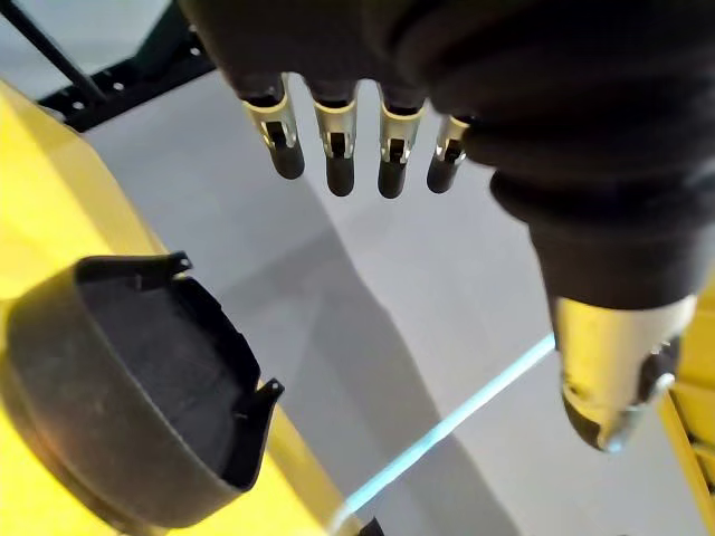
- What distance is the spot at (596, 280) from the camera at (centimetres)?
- approximately 7.2 cm
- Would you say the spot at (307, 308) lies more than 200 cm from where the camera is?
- no
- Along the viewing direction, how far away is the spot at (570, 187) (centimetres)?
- approximately 6.1 cm
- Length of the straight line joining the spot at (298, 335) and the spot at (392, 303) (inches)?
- approximately 8.8 in
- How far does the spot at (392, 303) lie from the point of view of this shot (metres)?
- approximately 0.805 m
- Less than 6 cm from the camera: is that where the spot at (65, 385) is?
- no
